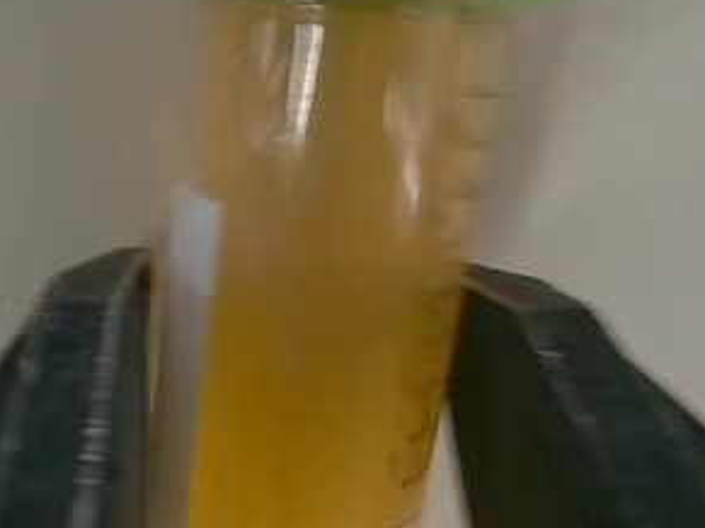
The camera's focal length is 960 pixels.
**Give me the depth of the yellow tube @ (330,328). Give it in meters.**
~0.083 m

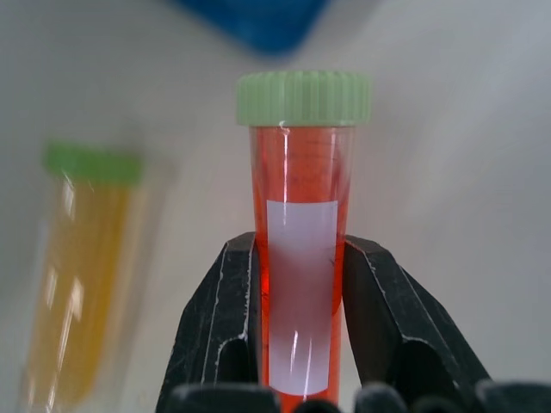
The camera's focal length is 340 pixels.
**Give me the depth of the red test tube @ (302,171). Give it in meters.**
~0.082 m

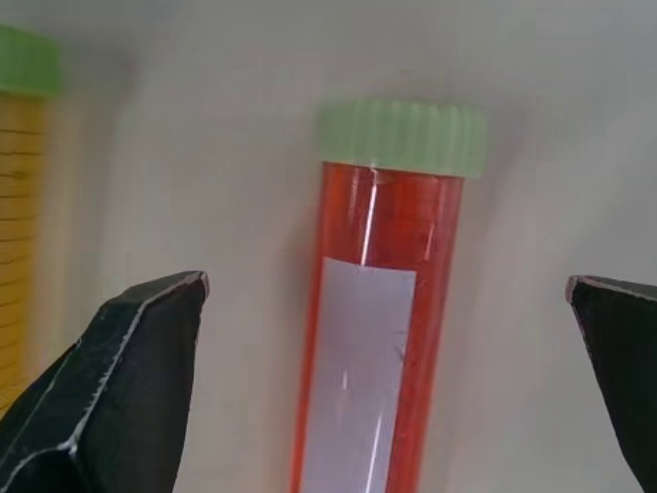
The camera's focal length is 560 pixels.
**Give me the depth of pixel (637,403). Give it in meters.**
~0.081 m

